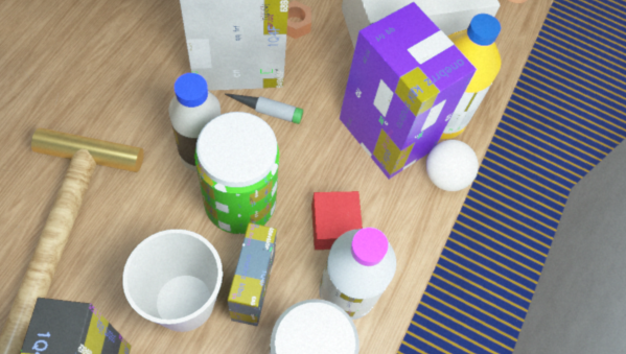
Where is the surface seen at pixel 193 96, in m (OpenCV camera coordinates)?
(-0.109, -0.074, 0.598)

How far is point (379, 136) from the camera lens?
0.687 meters

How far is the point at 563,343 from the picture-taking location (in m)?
1.101

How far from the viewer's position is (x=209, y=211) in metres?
0.659

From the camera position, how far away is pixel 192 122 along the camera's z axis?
62.3 centimetres

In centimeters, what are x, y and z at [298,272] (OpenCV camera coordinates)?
(-1.5, 9.9, 67.7)

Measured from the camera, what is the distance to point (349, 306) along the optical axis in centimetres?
61.0

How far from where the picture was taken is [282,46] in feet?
2.273

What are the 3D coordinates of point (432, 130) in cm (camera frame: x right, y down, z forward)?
(12.5, -4.9, 67.2)

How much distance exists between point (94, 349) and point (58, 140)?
0.269 m

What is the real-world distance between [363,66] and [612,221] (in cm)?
73.4

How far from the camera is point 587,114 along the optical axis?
1639mm

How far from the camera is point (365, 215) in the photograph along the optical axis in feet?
2.325

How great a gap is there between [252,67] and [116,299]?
28.3cm

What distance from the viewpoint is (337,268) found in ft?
1.860

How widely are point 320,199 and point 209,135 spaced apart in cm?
14.8
